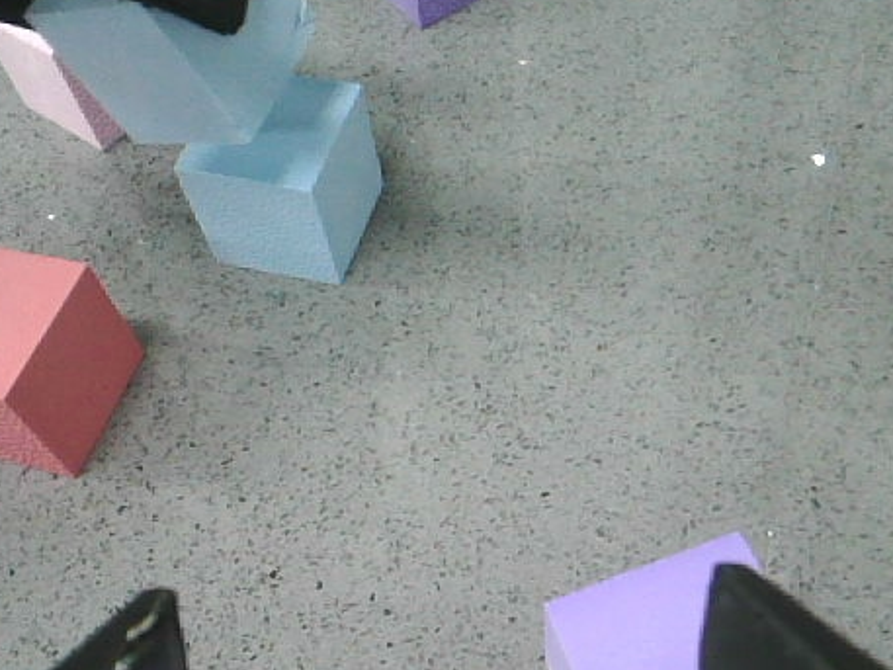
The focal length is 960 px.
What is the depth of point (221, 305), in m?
0.419
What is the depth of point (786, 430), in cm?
36.0
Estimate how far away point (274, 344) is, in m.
0.406
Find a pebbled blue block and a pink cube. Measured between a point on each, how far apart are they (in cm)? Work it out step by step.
Pebbled blue block: at (280, 202), depth ≈ 37.9 cm
Pink cube: at (12, 354), depth ≈ 34.0 cm
Offset in the image plane ≈ 10.7 cm
Depth offset = 37.9 − 34.0 = 3.9 cm
Straight-line distance = √(offset in the image plane² + depth offset²) = √(10.7² + 3.9²) = 11.4 cm
